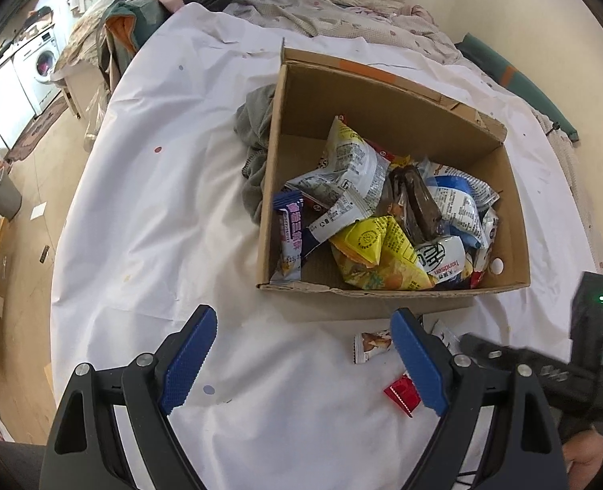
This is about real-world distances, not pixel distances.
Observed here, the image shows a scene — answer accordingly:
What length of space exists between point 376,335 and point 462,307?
129 millimetres

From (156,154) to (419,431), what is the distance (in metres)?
0.436

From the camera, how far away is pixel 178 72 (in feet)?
0.929

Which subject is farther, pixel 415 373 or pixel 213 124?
pixel 213 124

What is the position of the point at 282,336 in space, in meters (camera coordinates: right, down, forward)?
(-0.017, 0.080, 0.206)

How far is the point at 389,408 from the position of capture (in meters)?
0.186

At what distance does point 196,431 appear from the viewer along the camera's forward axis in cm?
15.4

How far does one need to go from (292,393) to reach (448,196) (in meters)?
0.247

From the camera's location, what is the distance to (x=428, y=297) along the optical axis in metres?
0.240

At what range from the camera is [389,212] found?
0.696 feet

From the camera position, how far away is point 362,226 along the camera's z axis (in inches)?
7.89

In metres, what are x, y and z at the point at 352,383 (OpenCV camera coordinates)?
(0.046, 0.126, 0.196)

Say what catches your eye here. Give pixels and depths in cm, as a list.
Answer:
- yellow crinkled bag (375, 247): 18.1 cm
- white printed pouch (353, 167): 20.0 cm
- white bedsheet (162, 211): 23.7 cm
- blue-and-white bag (457, 199): 21.8 cm
- purple-and-white stick pack (291, 235): 20.5 cm

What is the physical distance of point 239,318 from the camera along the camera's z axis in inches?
8.11

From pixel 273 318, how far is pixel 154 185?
0.203 meters

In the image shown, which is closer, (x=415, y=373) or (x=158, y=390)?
(x=158, y=390)

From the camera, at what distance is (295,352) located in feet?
0.662

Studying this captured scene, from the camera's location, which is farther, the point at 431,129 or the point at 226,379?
the point at 431,129
